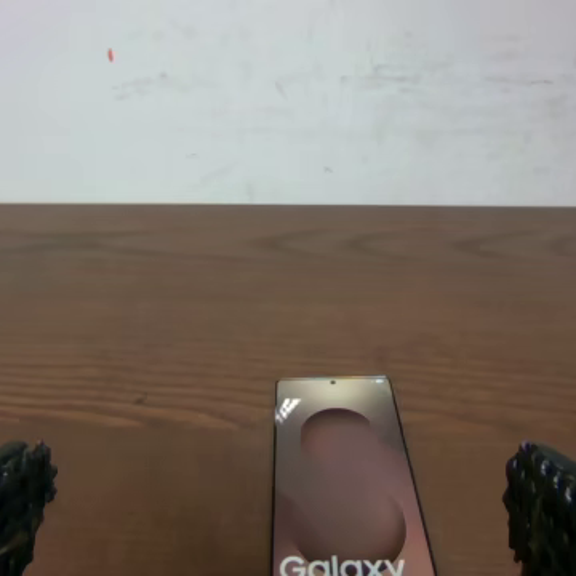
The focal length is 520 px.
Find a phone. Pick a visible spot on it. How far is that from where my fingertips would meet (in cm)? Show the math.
Where the fingertips would meet: at (273, 472), depth ≈ 9.5 cm
Phone: at (348, 522), depth ≈ 26.5 cm
Ahead = object depth - fingertip depth = 26.5 - 9.5 = 17.0 cm
Right of the fingertips ≈ 3.6 cm
Down from the fingertips ≈ 8.6 cm
Total distance = √(ahead² + right² + down²) = √(17.0² + 3.6² + 8.6²) = 19.4 cm
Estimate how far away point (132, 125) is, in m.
0.576
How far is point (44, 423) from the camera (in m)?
0.325
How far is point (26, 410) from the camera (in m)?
0.334
